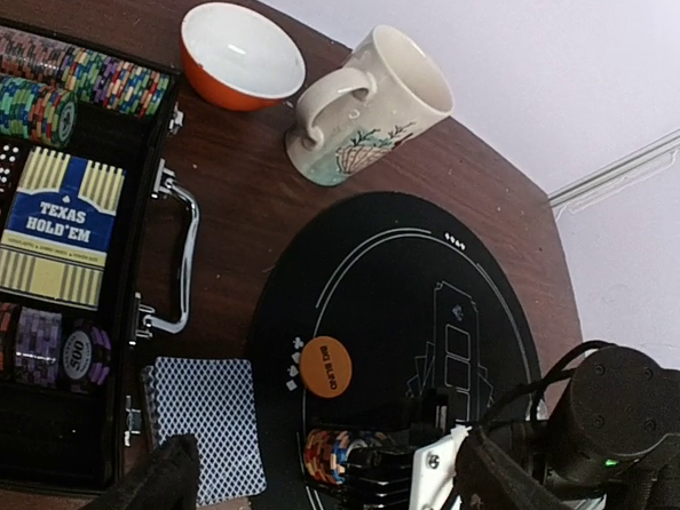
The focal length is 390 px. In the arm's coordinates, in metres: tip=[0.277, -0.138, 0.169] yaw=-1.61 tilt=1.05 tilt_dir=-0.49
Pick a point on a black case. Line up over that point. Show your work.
Black case: at (20, 437)
Where the gripper would land: (175, 437)
Error right in the image ≈ -0.094 m
Error up in the image ≈ -0.015 m
Image right, in the arm's axes = (cos(yaw), sin(yaw)) = (cos(-1.61), sin(-1.61)) = (-0.039, -0.999)
Image up, in the arm's axes = (-sin(yaw), cos(yaw)) = (0.999, -0.039)
Move = error right × image right + error up × image up = -0.094 × (-0.039, -0.999) + (-0.015) × (0.999, -0.039) = (-0.011, 0.094) m
Goal = tip + move = (0.277, -0.138) + (-0.011, 0.094) = (0.266, -0.044) m
Length of the move = √((-0.011)² + 0.094²) = 0.095 m
Already lined up (within 0.02 m)? 0.095 ≥ 0.02, so no
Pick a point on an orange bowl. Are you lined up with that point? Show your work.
Orange bowl: at (243, 63)
Where the gripper would land: (175, 437)
Error right in the image ≈ -0.003 m
Error up in the image ≈ 0.313 m
Image right, in the arm's axes = (cos(yaw), sin(yaw)) = (cos(-1.61), sin(-1.61)) = (-0.039, -0.999)
Image up, in the arm's axes = (-sin(yaw), cos(yaw)) = (0.999, -0.039)
Move = error right × image right + error up × image up = -0.003 × (-0.039, -0.999) + 0.313 × (0.999, -0.039) = (0.313, -0.009) m
Goal = tip + move = (0.277, -0.138) + (0.313, -0.009) = (0.590, -0.147) m
Length of the move = √(0.313² + (-0.009)²) = 0.313 m
Lined up (within 0.02 m)? 0.313 ≥ 0.02, so no
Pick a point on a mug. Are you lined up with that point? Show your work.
Mug: at (388, 94)
Where the gripper would land: (175, 437)
Error right in the image ≈ 0.074 m
Error up in the image ≈ 0.222 m
Image right, in the arm's axes = (cos(yaw), sin(yaw)) = (cos(-1.61), sin(-1.61)) = (-0.039, -0.999)
Image up, in the arm's axes = (-sin(yaw), cos(yaw)) = (0.999, -0.039)
Move = error right × image right + error up × image up = 0.074 × (-0.039, -0.999) + 0.222 × (0.999, -0.039) = (0.219, -0.083) m
Goal = tip + move = (0.277, -0.138) + (0.219, -0.083) = (0.496, -0.221) m
Length of the move = √(0.219² + (-0.083)²) = 0.234 m
Lined up (within 0.02 m)? 0.234 ≥ 0.02, so no
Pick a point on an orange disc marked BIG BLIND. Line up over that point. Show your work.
Orange disc marked BIG BLIND: at (325, 364)
Where the gripper would land: (175, 437)
Error right in the image ≈ 0.111 m
Error up in the image ≈ 0.062 m
Image right, in the arm's axes = (cos(yaw), sin(yaw)) = (cos(-1.61), sin(-1.61)) = (-0.039, -0.999)
Image up, in the arm's axes = (-sin(yaw), cos(yaw)) = (0.999, -0.039)
Move = error right × image right + error up × image up = 0.111 × (-0.039, -0.999) + 0.062 × (0.999, -0.039) = (0.058, -0.113) m
Goal = tip + move = (0.277, -0.138) + (0.058, -0.113) = (0.335, -0.251) m
Length of the move = √(0.058² + (-0.113)²) = 0.127 m
Already lined up (within 0.02 m)? 0.127 ≥ 0.02, so no
